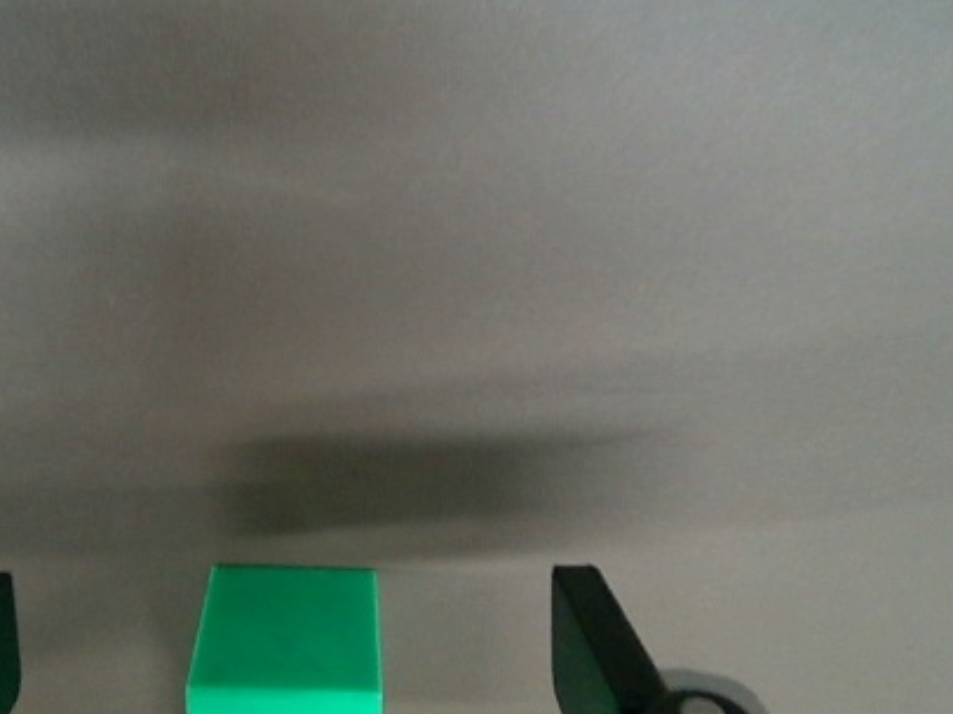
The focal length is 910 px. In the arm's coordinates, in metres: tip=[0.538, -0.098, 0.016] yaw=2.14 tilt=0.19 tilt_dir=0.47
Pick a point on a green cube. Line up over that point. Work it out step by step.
Green cube: pixel (285, 675)
Spot straight below the gripper: (293, 518)
Gap right in the picture ~ 0.000 m
Gap up in the picture ~ -0.013 m
Picture right, in the arm's axes = (cos(yaw), sin(yaw)) = (cos(2.14), sin(2.14)) = (-0.539, 0.842)
Picture up, in the arm's axes = (-sin(yaw), cos(yaw)) = (-0.842, -0.539)
Move = gap right * picture right + gap up * picture up = 0.000 * (-0.539, 0.842) + (-0.013) * (-0.842, -0.539) = (0.011, 0.007) m
Target = tip + move = (0.538, -0.098) + (0.011, 0.007) = (0.549, -0.091) m
Distance to move = sqrt(0.011**2 + 0.007**2) = 0.013 m
Already lined up (within 0.02 m)? 0.013 < 0.02, so yes
